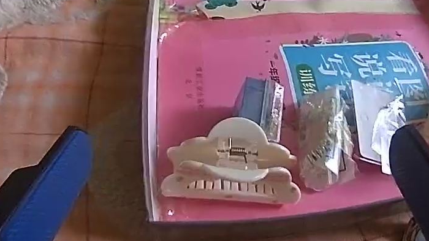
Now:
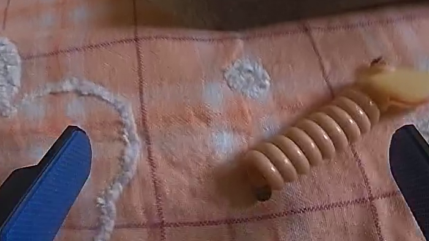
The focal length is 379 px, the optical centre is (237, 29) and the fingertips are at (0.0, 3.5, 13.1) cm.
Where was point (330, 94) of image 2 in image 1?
out of view
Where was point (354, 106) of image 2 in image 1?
out of view
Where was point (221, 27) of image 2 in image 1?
out of view
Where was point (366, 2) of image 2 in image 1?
[293, 231]
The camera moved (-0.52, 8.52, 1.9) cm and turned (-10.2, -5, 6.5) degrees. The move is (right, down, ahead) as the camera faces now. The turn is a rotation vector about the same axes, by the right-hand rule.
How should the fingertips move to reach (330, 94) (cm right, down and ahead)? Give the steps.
Same point in image 1: out of view, so can't triangulate
Estimated depth ≈ 14.8 cm
Right of the camera = (x − centre x) × depth / focal length = (330 − 237) × 14.8 / 379 = 3.6 cm
Down from the camera = (y − centre y) × depth / focal length = (94 − 29) × 14.8 / 379 = 2.5 cm
Offset = (right, down, depth) − fingertips = (3.6, 2.5, 14.8) − (0.0, 3.5, 13.1) = (3.6, -1.0, 1.7) cm
Between the fingers? no
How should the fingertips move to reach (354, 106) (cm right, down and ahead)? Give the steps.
Same point in image 1: out of view, so can't triangulate
Estimated depth ≈ 13.2 cm
Right of the camera ≈ 4.3 cm
Down from the camera ≈ 2.8 cm
Offset = (right, down, depth) − fingertips = (4.3, 2.8, 13.2) − (0.0, 3.5, 13.1) = (4.3, -0.7, 0.1) cm
Between the fingers? maybe
